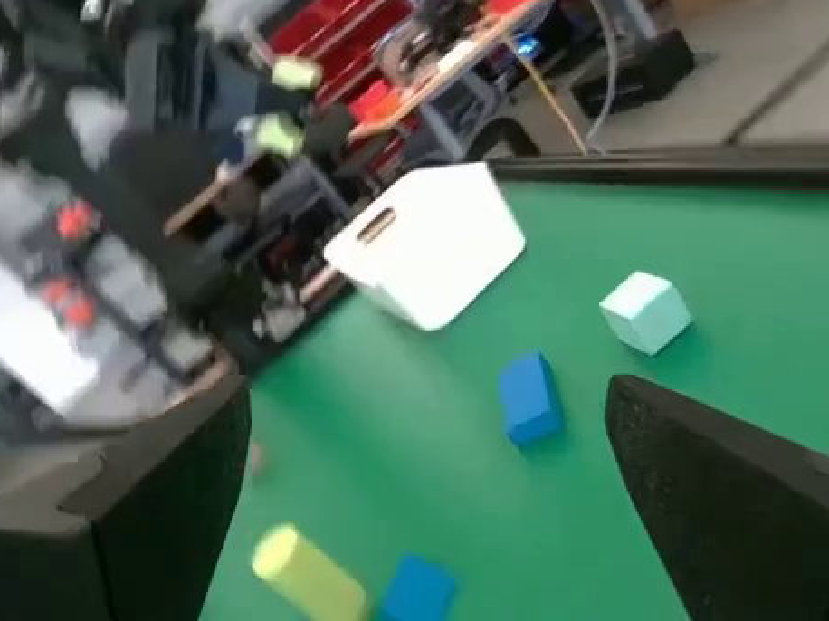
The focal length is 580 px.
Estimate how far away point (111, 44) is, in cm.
41.6
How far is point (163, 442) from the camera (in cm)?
7.5
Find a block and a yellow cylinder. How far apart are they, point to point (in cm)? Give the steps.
Block: at (643, 306), depth ≈ 30.7 cm
Yellow cylinder: at (292, 565), depth ≈ 28.9 cm
Difference in the image plane ≈ 22.4 cm
Depth difference = 30.7 − 28.9 = 1.8 cm
Distance = √(difference in the image plane² + depth difference²) = √(22.4² + 1.8²) = 22.5 cm
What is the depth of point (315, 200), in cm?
386.9
